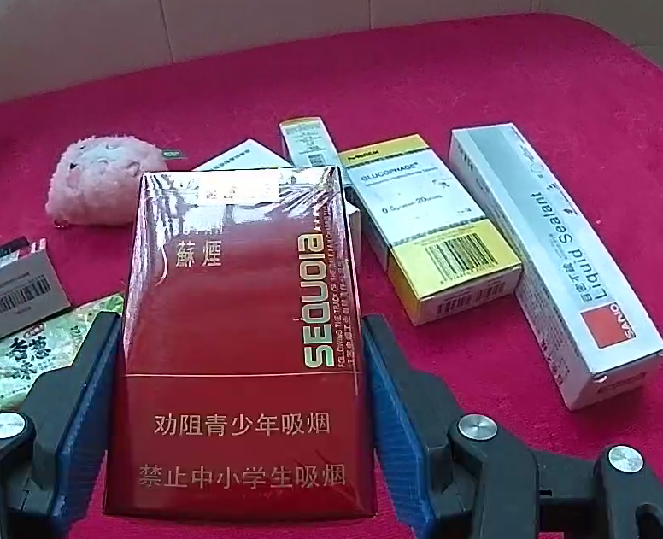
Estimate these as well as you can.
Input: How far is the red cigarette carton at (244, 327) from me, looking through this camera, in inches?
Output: 4.2 inches
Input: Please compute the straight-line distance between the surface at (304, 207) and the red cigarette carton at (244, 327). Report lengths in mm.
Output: 33 millimeters
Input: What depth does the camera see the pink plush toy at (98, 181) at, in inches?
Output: 10.4 inches
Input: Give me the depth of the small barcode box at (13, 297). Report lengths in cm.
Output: 21.9 centimeters
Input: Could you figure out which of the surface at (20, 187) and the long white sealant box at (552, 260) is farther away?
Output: the surface at (20, 187)
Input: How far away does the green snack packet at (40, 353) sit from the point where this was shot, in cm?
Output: 21.7 centimeters
